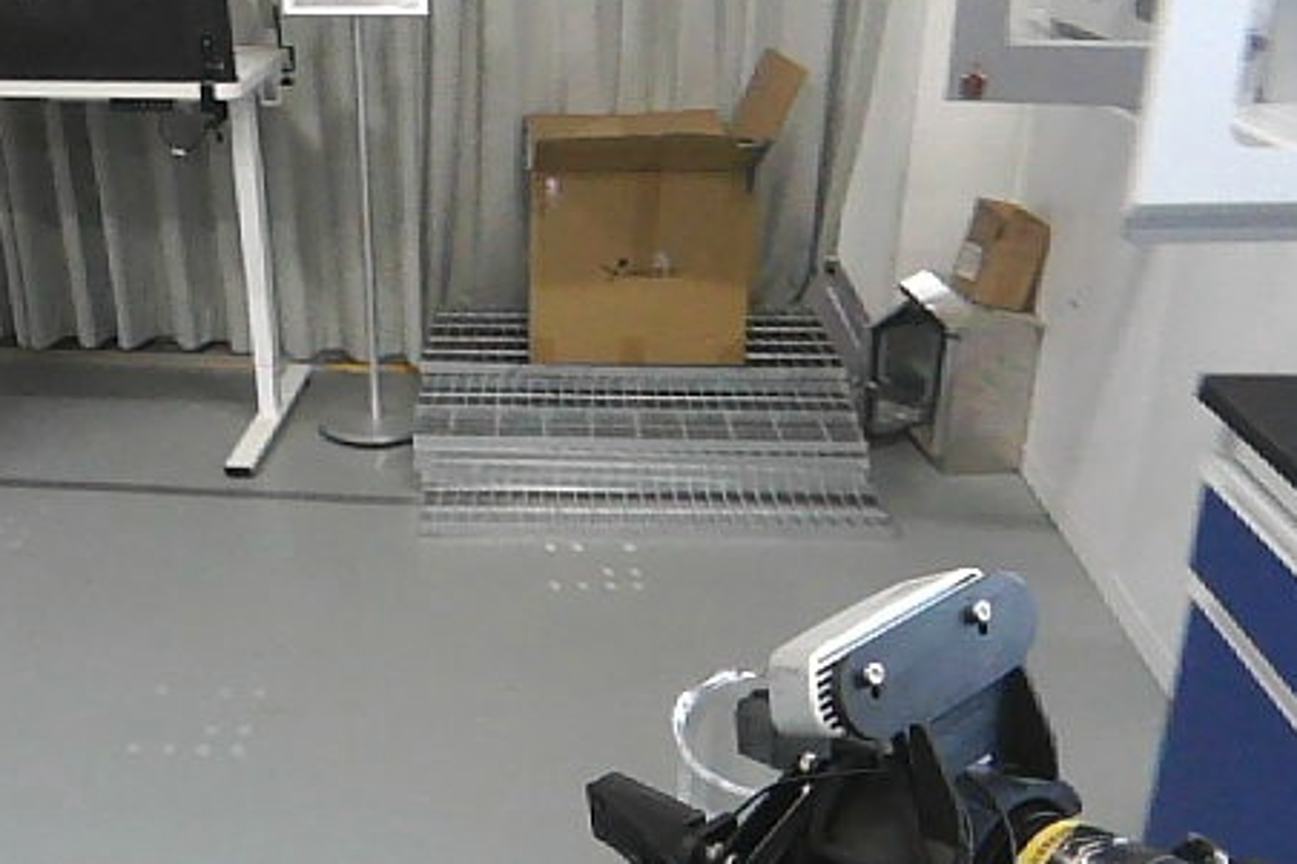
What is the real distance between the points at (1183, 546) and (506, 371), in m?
1.796
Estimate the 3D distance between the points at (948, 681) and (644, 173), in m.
2.803
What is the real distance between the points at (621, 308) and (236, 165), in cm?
96.4
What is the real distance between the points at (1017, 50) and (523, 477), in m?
1.283
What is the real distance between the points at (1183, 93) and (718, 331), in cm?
162.9
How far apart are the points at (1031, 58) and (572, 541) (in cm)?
122.0
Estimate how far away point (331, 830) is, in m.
2.036
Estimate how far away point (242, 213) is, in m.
3.279
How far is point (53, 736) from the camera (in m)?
2.314
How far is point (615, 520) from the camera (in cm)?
294.1
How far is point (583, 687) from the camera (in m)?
2.420
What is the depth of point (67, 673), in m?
2.442
